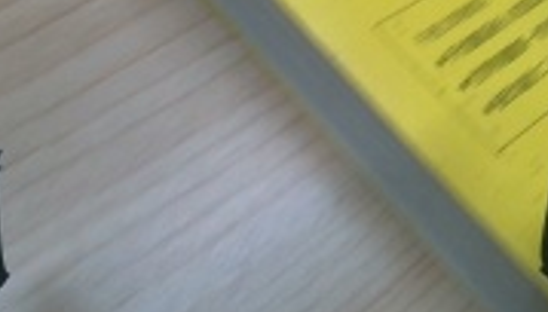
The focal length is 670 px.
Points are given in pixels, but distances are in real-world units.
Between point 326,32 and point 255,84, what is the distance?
0.078 ft

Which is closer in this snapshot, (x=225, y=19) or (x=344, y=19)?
(x=344, y=19)

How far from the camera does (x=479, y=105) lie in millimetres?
132

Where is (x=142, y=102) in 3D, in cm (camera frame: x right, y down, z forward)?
(-2.9, -1.2, 14.3)

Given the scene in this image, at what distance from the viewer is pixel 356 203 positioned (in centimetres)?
14.2

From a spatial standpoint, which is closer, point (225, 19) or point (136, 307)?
point (136, 307)

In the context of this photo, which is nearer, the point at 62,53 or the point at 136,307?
the point at 136,307

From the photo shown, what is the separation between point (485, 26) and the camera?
0.463 feet

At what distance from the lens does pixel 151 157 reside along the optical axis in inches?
5.44

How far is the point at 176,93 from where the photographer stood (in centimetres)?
14.6

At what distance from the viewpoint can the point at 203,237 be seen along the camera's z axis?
0.13 metres

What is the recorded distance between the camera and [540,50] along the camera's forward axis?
14.1 cm

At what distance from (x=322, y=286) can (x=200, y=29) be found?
6.5 cm

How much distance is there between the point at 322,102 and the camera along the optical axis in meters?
0.14

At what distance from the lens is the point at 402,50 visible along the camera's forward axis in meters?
0.13

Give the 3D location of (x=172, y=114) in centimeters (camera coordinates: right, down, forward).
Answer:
(-2.2, -0.9, 14.3)

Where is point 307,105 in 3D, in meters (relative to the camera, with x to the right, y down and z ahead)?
(0.007, -0.011, 0.149)

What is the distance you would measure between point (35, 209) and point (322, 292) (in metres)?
0.06

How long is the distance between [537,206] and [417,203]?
2.1 cm

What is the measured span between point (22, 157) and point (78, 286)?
0.03 meters
